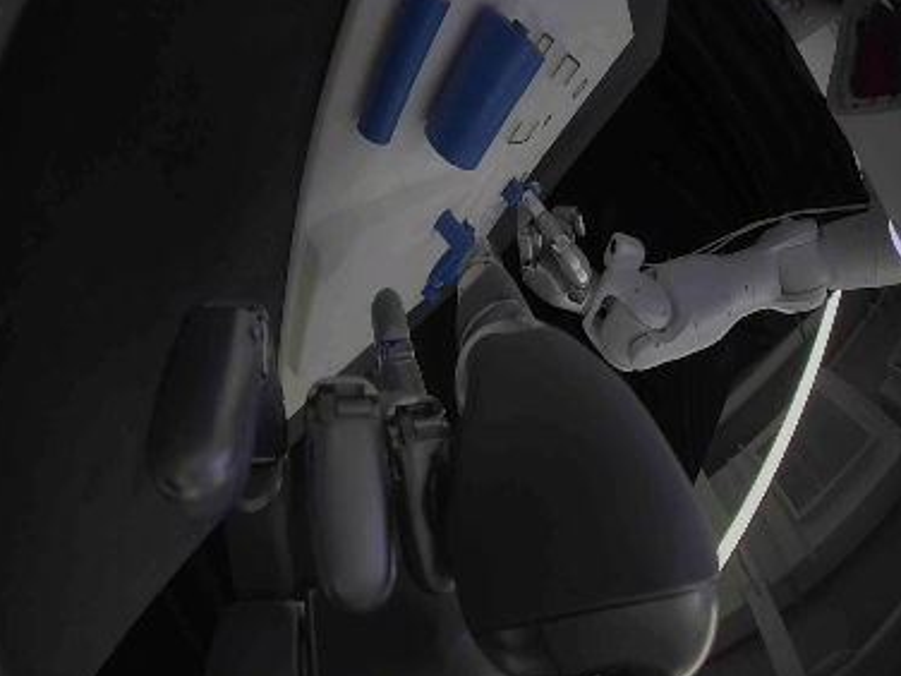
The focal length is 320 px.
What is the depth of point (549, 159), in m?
0.464
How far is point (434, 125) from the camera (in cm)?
14.0
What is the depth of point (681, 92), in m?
0.923
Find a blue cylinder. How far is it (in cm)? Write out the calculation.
Location: (494, 63)
Edge pixels: (448, 159), (518, 23)
Size in pixels = √((518 − 448)² + (159 − 23)²) = 153 px
Real size ≈ 6.1 cm
Depth = focal length × real size ÷ size in pixels = 320 × 6.1 ÷ 153 = 12.8 cm
